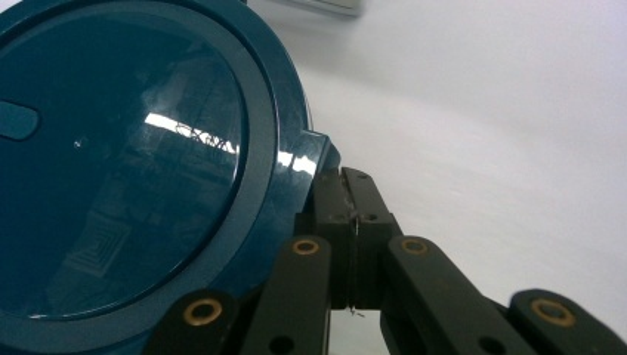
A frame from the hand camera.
The image puts the spot at pixel (444, 141) at a depth of 172 mm.
The spot at pixel (156, 64) lies at roughly 103 mm from the camera.
The distance from the camera to the spot at pixel (431, 227) is 161 mm.
The depth of the spot at pixel (494, 93) is 178 mm.
